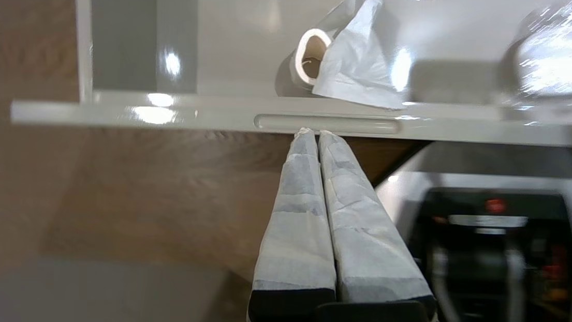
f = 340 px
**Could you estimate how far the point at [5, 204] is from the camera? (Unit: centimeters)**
I'd say 94.2 cm.

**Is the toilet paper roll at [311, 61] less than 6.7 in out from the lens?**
No

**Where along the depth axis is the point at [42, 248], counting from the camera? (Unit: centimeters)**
It's 95.1 cm away.

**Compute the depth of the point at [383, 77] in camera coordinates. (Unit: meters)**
That's 0.367 m.

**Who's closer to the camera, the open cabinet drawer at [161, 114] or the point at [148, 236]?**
The open cabinet drawer at [161, 114], it seems.

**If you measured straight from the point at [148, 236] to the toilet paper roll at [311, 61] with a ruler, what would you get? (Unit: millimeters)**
Around 749 mm, point to point.

